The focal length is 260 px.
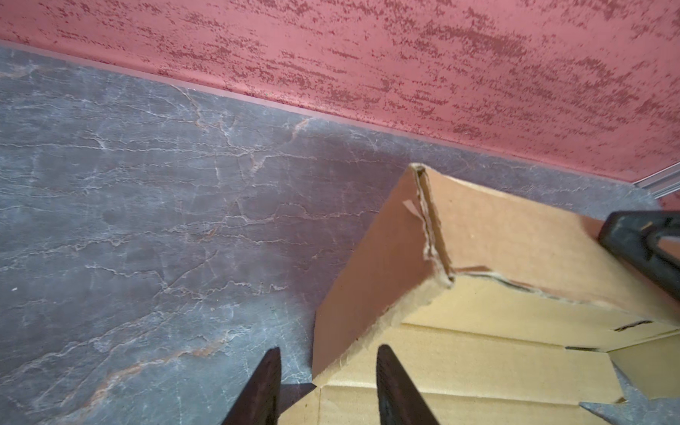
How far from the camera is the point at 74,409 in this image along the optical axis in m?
0.152

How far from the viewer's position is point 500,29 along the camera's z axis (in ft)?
0.925

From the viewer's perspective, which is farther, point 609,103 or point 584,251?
point 609,103

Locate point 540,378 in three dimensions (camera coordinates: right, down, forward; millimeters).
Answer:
(182, 142, 243)

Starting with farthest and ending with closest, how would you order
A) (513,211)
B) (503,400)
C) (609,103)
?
(609,103), (503,400), (513,211)

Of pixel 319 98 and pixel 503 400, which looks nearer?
pixel 503 400

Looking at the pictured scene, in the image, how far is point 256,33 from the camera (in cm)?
27.3

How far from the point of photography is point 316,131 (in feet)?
1.049

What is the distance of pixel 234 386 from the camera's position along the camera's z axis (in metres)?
0.183

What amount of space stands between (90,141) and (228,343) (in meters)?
0.214

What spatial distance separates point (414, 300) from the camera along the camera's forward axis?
0.313 feet

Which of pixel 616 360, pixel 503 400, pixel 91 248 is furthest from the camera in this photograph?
pixel 616 360

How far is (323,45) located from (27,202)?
0.297 m

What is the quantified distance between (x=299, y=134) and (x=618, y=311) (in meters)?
0.286

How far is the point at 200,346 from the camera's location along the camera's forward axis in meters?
0.187

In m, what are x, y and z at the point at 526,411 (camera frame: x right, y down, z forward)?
(0.161, 0.162, 0.230)

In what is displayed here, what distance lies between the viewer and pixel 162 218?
8.56 inches

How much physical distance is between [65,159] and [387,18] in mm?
326

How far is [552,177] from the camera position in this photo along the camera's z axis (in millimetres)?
438

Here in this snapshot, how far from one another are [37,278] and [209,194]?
0.419 feet

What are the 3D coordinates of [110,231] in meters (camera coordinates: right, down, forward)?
(-0.187, 0.014, 0.200)

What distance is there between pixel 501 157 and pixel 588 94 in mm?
119

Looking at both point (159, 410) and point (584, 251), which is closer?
point (584, 251)
